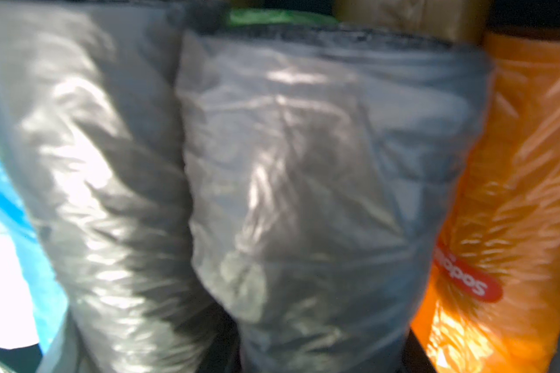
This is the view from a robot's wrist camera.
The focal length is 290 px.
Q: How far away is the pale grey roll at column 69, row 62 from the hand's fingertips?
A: 90mm, roughly.
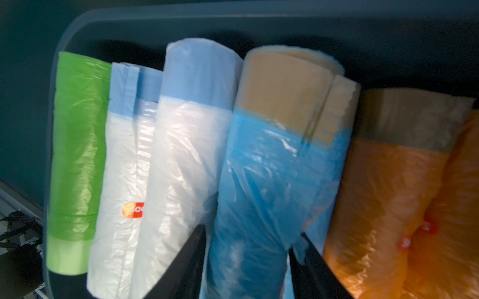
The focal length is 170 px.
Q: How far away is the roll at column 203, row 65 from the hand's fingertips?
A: 89mm, roughly.
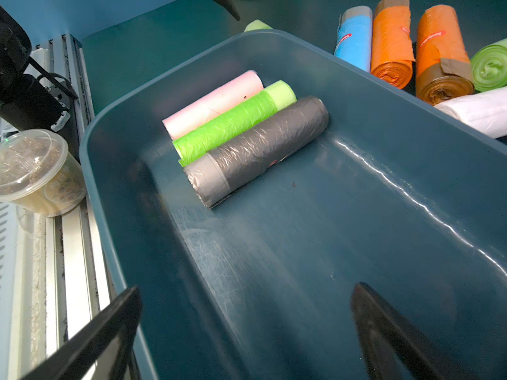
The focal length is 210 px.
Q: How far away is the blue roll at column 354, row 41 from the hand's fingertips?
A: 334mm, roughly.
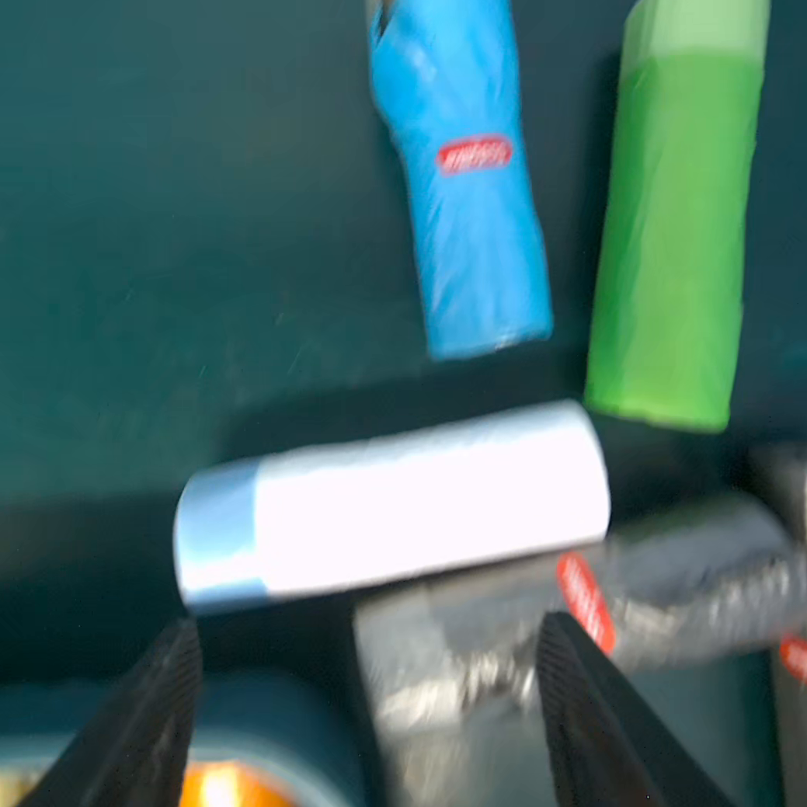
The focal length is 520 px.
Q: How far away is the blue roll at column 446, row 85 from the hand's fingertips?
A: 167mm, roughly.
